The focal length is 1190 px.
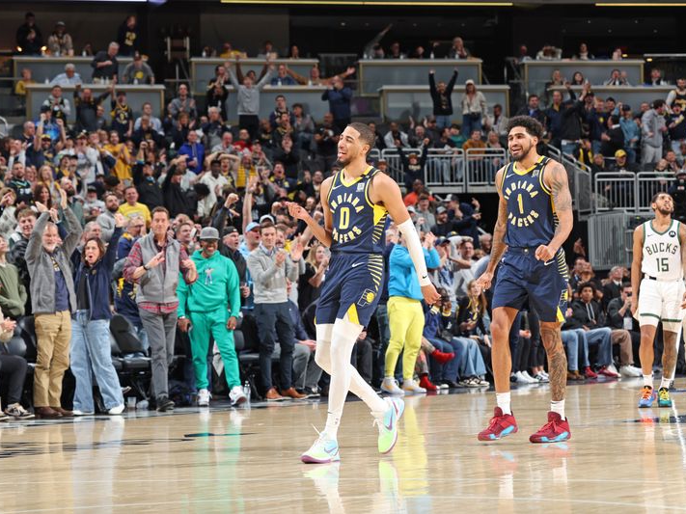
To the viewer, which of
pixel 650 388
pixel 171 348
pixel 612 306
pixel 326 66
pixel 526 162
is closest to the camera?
pixel 526 162

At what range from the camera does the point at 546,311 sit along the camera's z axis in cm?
877

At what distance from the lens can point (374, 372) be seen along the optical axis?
16515mm

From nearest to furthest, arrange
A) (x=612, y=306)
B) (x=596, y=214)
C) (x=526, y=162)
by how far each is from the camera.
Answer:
1. (x=526, y=162)
2. (x=612, y=306)
3. (x=596, y=214)

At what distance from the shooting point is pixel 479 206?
25.3 m

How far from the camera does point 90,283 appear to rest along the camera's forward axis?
13.5 meters

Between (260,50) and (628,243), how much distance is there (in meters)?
13.2

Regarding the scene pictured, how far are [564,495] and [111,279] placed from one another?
922 centimetres

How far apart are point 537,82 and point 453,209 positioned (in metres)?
9.03

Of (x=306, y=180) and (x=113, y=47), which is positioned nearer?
(x=306, y=180)

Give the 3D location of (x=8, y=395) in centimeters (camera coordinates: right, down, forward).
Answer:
(-364, 151, 1289)

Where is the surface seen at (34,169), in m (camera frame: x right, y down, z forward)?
(-4.43, -1.26, 17.03)

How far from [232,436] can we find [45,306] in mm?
4239

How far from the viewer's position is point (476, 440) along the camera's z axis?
8.72m

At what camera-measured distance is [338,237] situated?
26.8 feet

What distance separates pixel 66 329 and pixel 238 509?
8.01 m

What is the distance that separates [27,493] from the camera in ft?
21.3

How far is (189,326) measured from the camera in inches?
561

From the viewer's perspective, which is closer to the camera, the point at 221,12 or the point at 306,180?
the point at 306,180

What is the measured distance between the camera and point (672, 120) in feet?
90.8

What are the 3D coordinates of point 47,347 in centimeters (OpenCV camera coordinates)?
(-324, 100, 1302)

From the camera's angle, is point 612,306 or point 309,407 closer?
point 309,407

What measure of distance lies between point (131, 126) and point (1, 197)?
7.08 meters
